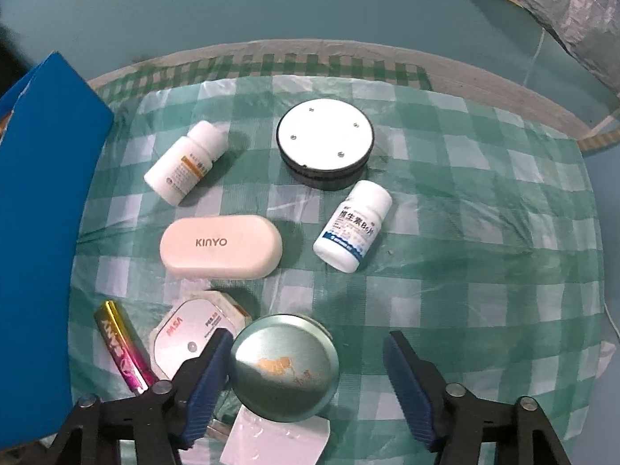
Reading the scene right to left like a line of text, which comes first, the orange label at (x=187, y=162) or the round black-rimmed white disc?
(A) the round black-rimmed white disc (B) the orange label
A
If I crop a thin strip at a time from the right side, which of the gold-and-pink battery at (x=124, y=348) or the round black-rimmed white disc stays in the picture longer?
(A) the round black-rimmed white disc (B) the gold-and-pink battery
B
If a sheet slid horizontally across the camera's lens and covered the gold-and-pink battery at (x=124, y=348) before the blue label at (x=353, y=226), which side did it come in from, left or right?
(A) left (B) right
A
